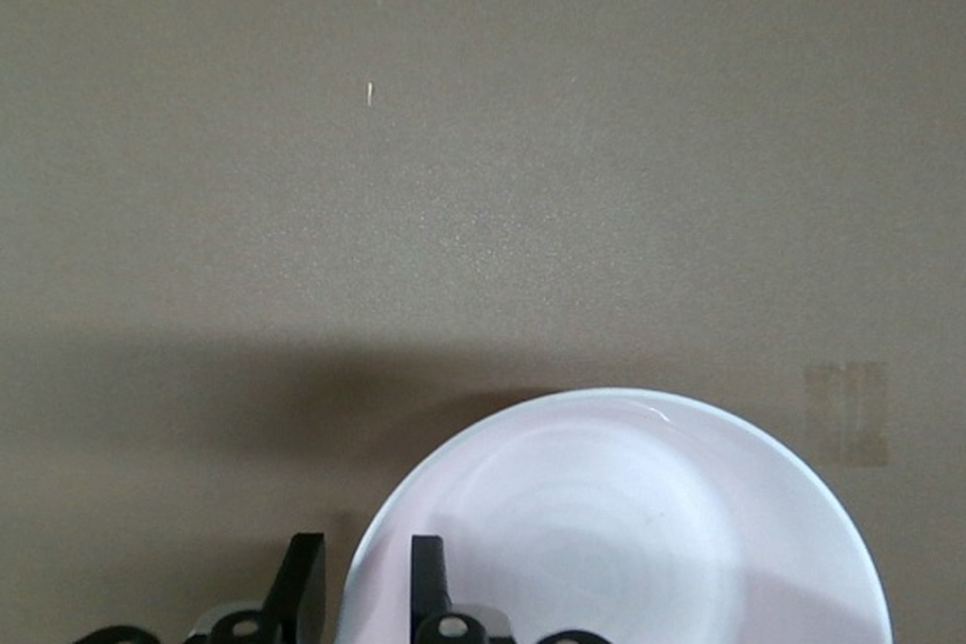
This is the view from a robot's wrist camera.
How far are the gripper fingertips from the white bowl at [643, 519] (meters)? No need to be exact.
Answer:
approximately 0.07 meters
